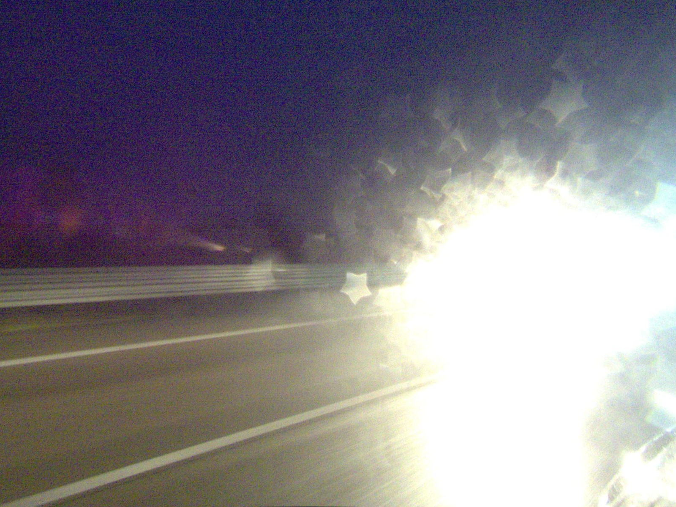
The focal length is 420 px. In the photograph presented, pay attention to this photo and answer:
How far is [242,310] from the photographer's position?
10526 millimetres

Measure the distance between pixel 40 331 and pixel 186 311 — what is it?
3000 millimetres

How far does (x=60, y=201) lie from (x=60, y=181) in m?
2.74

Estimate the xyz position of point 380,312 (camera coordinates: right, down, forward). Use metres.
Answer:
(1.04, 1.39, 10.35)

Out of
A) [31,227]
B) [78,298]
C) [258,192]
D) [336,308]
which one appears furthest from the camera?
[31,227]

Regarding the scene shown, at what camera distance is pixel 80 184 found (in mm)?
49884

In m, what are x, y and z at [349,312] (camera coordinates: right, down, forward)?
(0.26, 1.37, 10.15)

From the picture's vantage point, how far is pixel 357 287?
14633mm

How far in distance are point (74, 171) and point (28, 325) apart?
5068cm

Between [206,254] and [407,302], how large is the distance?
152 ft

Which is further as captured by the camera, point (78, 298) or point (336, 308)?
point (336, 308)

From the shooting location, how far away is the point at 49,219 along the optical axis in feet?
158

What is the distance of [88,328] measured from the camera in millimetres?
8465

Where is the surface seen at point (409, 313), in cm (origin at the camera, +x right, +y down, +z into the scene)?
(172, 140, 1029)

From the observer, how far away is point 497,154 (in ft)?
8.75

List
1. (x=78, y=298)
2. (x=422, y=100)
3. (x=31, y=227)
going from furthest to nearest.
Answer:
1. (x=31, y=227)
2. (x=78, y=298)
3. (x=422, y=100)

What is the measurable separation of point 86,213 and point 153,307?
50779mm

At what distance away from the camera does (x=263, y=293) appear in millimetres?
14098

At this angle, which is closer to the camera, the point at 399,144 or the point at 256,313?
the point at 399,144

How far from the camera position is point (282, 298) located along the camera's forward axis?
39.8 feet

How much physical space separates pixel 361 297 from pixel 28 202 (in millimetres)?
47293

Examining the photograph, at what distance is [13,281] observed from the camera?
793 centimetres

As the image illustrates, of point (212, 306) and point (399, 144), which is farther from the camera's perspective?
point (212, 306)
